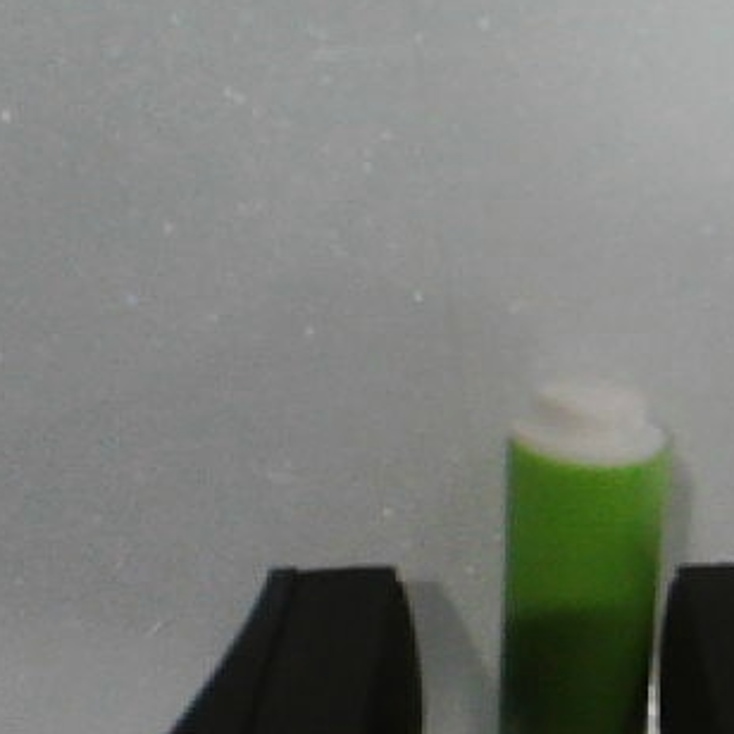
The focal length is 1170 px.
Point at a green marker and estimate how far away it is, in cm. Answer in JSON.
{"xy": [585, 456], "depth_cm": 10.9}
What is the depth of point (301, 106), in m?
0.113
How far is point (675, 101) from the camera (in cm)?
11.3
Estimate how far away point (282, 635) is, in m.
0.099
